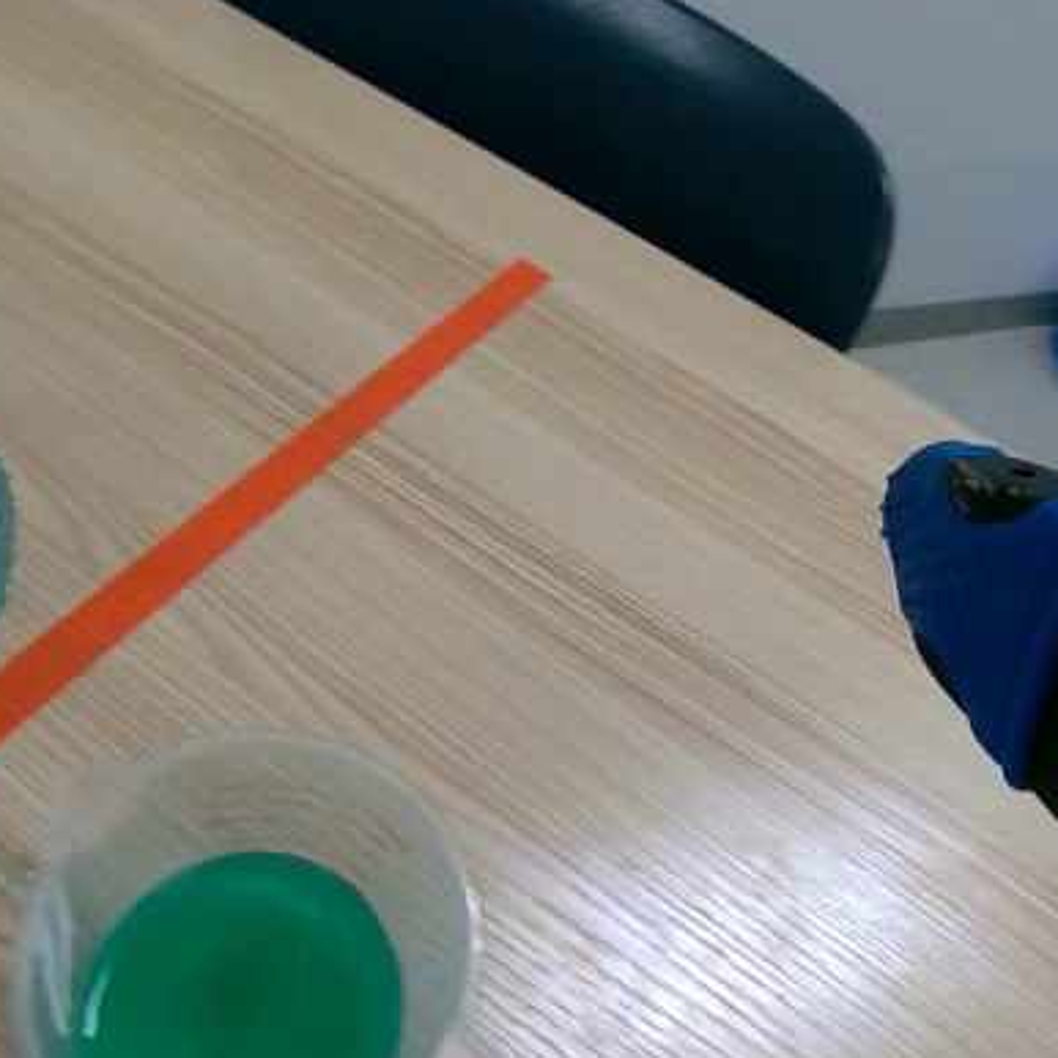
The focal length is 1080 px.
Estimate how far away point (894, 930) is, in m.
0.35
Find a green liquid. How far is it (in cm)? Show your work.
Location: (242, 993)
Edges: (86, 983), (398, 983)
Apparent span = 398 - 86 = 312 px
True span ≈ 7.8 cm
Depth = focal length × true span / apparent span = 1080 × 7.8 / 312 = 27.0 cm
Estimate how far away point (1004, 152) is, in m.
1.46
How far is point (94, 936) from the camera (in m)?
0.26
